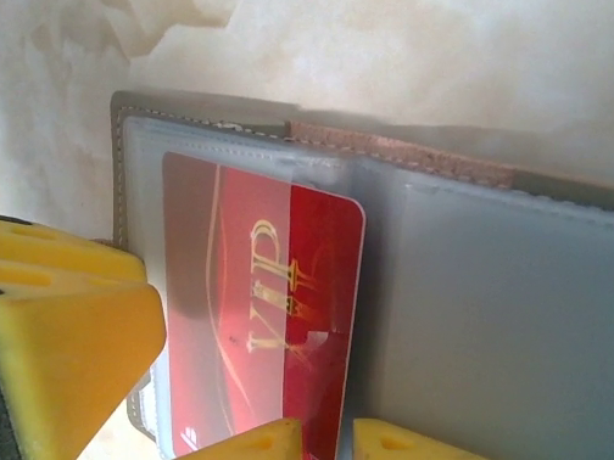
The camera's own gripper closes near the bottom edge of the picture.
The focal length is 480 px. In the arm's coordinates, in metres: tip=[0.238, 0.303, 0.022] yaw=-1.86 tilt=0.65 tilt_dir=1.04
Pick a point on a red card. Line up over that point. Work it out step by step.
Red card: pixel (264, 304)
Spot straight below the gripper: (328, 441)
Offset right in the picture ≈ -0.016 m
Offset up in the picture ≈ 0.025 m
Picture right, in the arm's axes = (cos(yaw), sin(yaw)) = (cos(-1.86), sin(-1.86)) = (-0.285, -0.958)
Picture up, in the arm's axes = (-sin(yaw), cos(yaw)) = (0.958, -0.285)
Move = offset right × picture right + offset up × picture up = -0.016 × (-0.285, -0.958) + 0.025 × (0.958, -0.285) = (0.029, 0.008) m
Goal = tip + move = (0.238, 0.303) + (0.029, 0.008) = (0.267, 0.311) m
Length of the move = √(0.029² + 0.008²) = 0.030 m
Lined up before the move (within 0.02 m)? 0.030 ≥ 0.02, so no
